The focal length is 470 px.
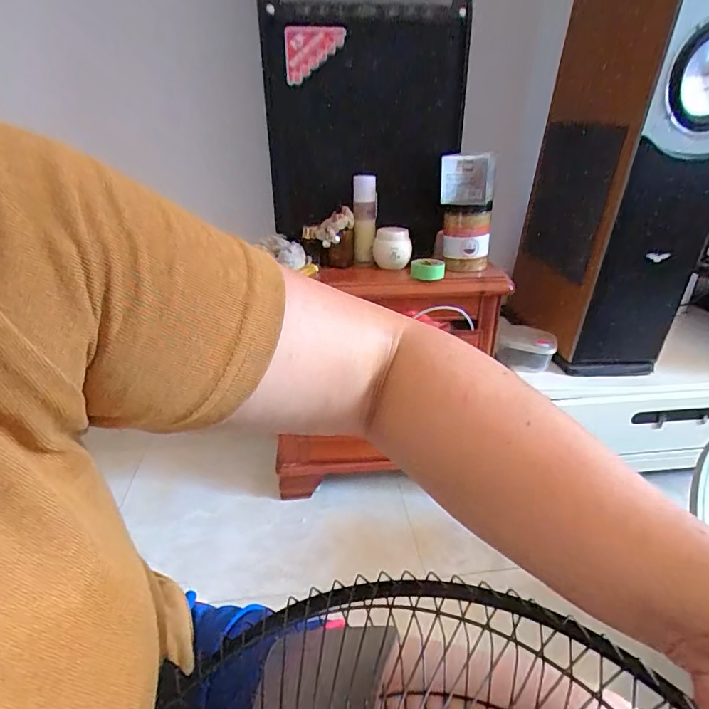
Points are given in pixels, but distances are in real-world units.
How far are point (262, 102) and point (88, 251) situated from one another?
869 mm

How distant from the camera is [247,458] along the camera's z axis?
1.08 meters

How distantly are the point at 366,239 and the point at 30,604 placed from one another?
819 mm

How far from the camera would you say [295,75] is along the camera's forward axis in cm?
83.7

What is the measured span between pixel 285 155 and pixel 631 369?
2.757ft

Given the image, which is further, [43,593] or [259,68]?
[259,68]

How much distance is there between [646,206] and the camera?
34.32 inches

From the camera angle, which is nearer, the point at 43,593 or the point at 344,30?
the point at 43,593

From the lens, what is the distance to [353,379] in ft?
0.79

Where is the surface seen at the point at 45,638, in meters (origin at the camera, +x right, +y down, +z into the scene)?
(-0.102, 0.094, 0.155)

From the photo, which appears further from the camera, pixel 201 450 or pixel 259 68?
pixel 201 450

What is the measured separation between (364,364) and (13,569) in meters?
0.16

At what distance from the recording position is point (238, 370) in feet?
0.66

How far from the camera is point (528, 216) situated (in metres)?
1.19

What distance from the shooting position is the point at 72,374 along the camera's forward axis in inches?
6.44

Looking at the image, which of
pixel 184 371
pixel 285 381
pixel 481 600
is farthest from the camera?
pixel 481 600

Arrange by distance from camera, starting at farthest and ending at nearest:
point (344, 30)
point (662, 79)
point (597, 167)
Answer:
1. point (597, 167)
2. point (344, 30)
3. point (662, 79)

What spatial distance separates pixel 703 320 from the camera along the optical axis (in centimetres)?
115.2

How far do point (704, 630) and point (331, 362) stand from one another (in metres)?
0.18

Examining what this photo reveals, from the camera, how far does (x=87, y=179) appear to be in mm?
171

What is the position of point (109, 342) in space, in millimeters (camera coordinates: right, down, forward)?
(-90, -4, 173)

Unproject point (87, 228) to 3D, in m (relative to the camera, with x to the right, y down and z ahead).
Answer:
(-0.093, -0.044, 0.163)

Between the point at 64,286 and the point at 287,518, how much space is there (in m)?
0.89
